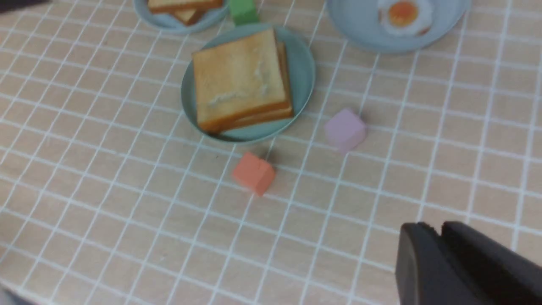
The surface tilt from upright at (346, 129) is 88 degrees.
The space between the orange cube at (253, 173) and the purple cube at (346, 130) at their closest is 2.9 inches.
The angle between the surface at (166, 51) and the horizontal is 0 degrees.
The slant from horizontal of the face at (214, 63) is 4 degrees.
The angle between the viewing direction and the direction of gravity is 27 degrees.
